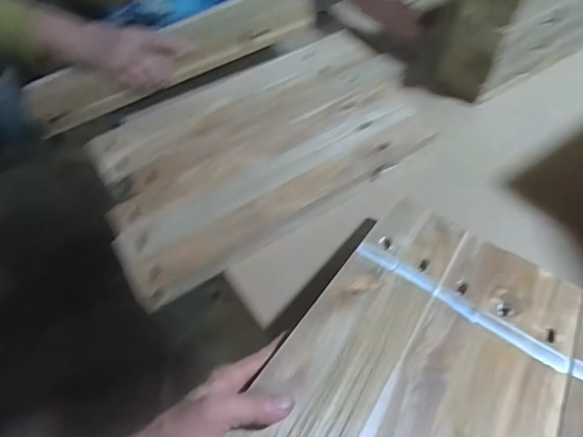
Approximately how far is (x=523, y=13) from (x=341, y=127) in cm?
28.2

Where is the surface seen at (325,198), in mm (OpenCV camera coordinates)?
(45, -26, 570)

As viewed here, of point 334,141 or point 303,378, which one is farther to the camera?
point 334,141

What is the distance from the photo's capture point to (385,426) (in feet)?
1.115

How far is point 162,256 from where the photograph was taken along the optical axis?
51.5 cm

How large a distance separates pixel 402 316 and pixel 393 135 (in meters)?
0.288

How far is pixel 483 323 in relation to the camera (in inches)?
16.52

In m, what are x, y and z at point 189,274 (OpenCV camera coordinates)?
(-0.124, 0.068, 0.520)

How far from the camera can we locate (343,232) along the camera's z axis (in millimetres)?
565

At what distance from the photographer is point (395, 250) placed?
47.0 cm

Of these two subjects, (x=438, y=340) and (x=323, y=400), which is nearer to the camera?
(x=323, y=400)

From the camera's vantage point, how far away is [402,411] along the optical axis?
0.350 metres

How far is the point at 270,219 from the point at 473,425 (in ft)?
1.047

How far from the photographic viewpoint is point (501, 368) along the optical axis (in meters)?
0.388

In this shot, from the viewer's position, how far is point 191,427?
304 millimetres

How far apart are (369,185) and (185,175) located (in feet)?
0.813

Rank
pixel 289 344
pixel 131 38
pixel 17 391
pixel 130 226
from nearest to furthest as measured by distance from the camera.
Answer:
pixel 289 344, pixel 130 226, pixel 131 38, pixel 17 391

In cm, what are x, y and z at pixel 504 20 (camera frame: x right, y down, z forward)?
(28.6, -26.6, 57.6)

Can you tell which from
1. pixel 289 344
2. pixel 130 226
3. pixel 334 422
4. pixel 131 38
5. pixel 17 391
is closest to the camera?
pixel 334 422

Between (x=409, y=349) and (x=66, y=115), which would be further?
(x=66, y=115)

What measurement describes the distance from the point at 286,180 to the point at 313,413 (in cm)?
31.4

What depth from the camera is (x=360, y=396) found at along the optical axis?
0.354 m

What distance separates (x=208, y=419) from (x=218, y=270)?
24.2 cm
